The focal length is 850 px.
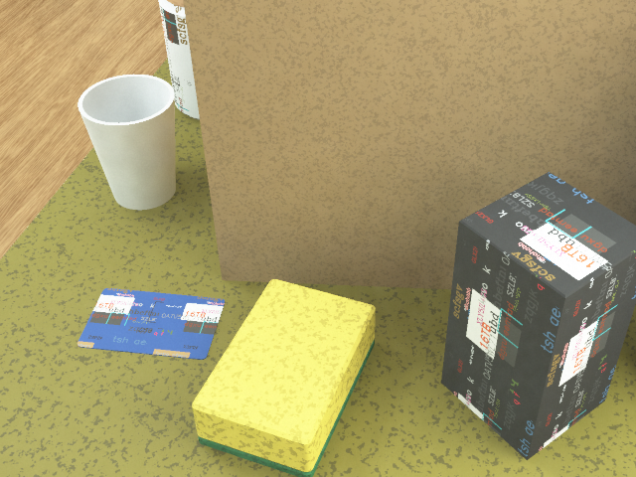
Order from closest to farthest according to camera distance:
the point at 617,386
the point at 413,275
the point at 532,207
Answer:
1. the point at 532,207
2. the point at 617,386
3. the point at 413,275

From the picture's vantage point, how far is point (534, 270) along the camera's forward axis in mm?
404

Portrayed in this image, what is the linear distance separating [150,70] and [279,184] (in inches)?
69.88

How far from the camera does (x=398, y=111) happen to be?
49.1cm

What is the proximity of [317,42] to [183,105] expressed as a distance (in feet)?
0.970

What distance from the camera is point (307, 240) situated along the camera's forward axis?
56.3 cm

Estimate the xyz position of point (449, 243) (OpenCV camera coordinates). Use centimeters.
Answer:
(8.6, 0.4, 55.4)

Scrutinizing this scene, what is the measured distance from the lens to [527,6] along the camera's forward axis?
44.2 cm

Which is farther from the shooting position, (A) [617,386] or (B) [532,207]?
(A) [617,386]

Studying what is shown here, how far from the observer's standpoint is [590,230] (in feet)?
1.395

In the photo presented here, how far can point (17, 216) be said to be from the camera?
177.6 centimetres

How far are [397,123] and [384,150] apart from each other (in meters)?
0.021

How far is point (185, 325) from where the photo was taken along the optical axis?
56.2cm

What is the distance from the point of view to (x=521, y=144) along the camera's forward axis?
498 mm

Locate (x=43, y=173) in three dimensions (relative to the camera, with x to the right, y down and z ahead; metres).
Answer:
(-0.605, -0.144, 1.886)

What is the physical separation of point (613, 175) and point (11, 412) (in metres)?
0.388

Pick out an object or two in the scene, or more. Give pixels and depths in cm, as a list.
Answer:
- box [541, 309]: 40.9 cm
- cup [133, 144]: 60.6 cm
- card [152, 323]: 56.4 cm
- sponge [286, 378]: 48.1 cm

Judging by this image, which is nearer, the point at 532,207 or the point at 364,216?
the point at 532,207
